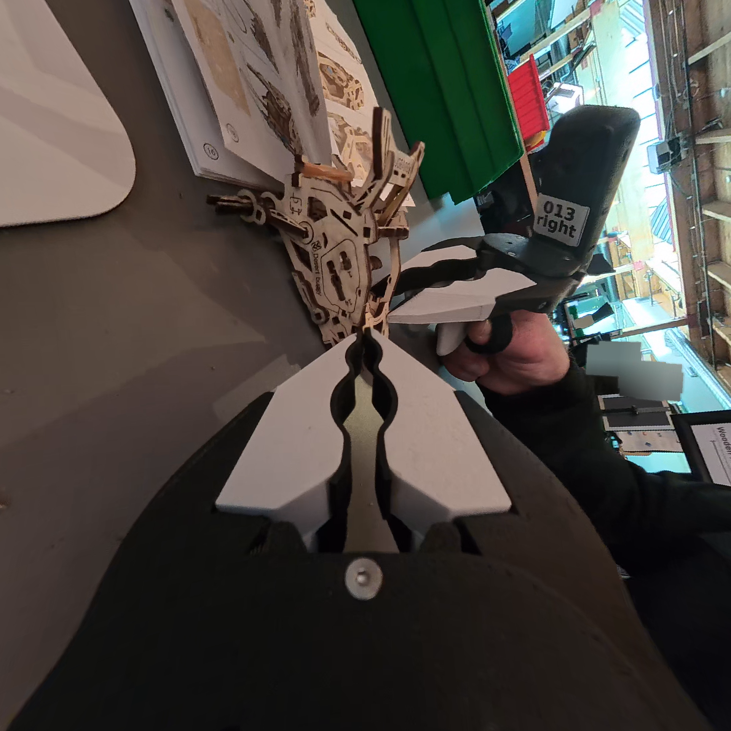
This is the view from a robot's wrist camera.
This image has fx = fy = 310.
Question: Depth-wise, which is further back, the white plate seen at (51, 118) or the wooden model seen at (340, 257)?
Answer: The wooden model.

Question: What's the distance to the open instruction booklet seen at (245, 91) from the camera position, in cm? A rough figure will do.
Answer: 14 centimetres.

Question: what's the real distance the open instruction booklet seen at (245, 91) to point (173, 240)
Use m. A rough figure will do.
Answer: 0.08 metres.

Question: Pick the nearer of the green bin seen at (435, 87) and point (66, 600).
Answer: Point (66, 600).

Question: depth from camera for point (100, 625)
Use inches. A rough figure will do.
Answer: 2 inches.

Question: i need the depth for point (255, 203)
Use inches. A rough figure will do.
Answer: 5 inches.

